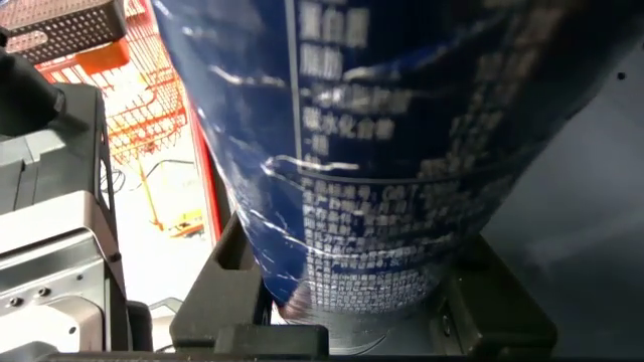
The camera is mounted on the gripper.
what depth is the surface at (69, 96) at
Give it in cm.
45.1 cm

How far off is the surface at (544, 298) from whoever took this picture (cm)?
18.3 cm

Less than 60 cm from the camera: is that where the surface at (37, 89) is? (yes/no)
yes

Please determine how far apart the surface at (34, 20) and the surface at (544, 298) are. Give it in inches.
29.4 in

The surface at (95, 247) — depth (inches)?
14.0 in

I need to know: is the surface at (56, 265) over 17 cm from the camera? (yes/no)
yes

